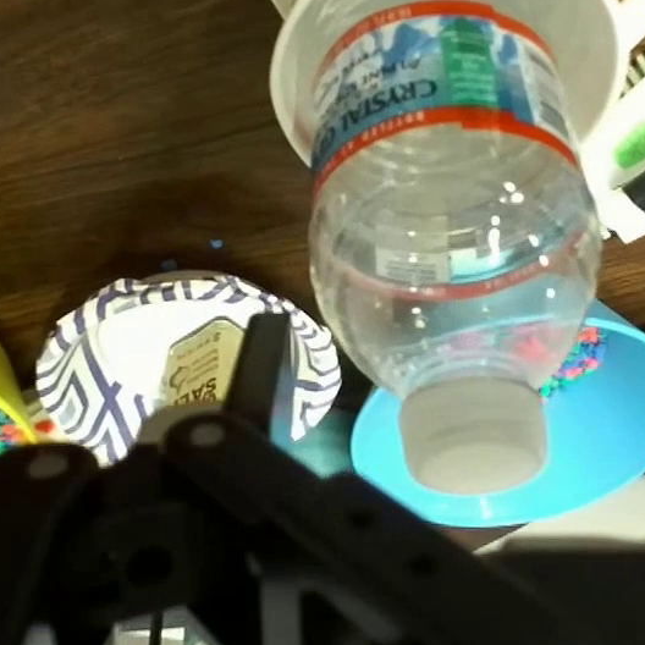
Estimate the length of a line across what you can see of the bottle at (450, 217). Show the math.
Actual size ≈ 5.8 cm
Endpoints: (310, 226), (593, 209)
Apparent size = √((593 − 310)² + (226 − 209)²) = 284 px
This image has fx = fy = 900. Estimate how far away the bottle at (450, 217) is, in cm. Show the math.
Depth = focal length × actual size / apparent size = 900 × 5.8 / 284 = 18.4 cm
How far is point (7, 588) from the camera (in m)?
0.087
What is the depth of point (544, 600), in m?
0.078
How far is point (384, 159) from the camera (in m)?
0.180
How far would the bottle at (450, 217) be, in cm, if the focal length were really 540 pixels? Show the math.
Depth = focal length × actual size / apparent size = 540 × 5.8 / 284 = 11.0 cm
